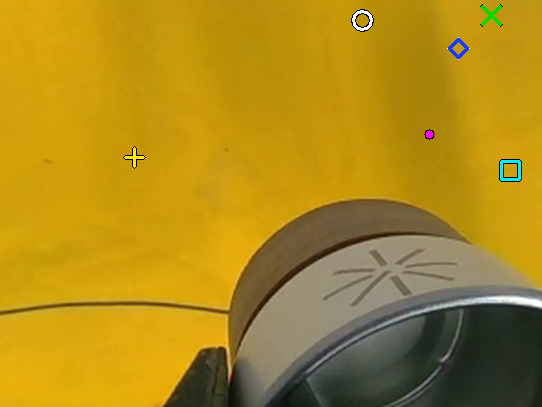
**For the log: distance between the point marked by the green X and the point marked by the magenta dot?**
6.6 cm.

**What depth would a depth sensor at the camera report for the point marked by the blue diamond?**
36.7 cm.

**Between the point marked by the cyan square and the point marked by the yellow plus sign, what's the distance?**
19.3 cm.

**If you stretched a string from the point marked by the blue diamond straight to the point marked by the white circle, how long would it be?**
5.1 cm.

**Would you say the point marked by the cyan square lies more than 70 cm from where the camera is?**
No.

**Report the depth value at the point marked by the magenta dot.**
36.8 cm.

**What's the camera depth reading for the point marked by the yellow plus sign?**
34.6 cm.

